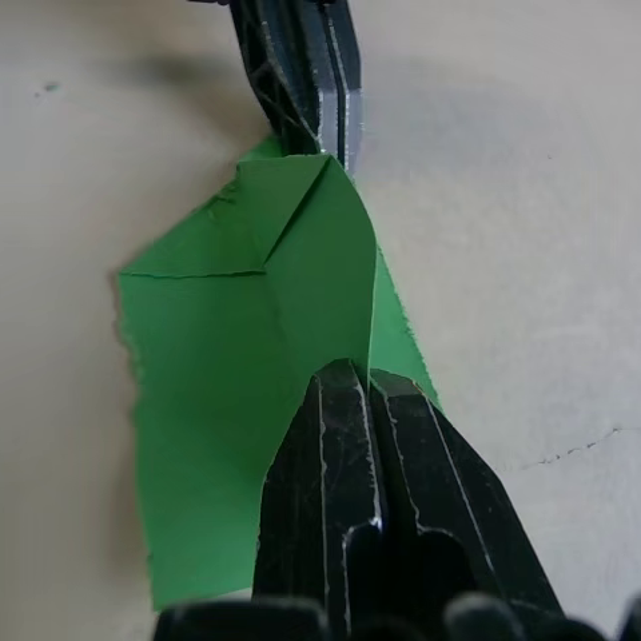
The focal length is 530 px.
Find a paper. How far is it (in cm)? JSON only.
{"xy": [266, 287], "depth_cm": 13.7}
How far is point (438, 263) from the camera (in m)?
0.150
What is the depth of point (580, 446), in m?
0.132
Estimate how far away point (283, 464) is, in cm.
6.9
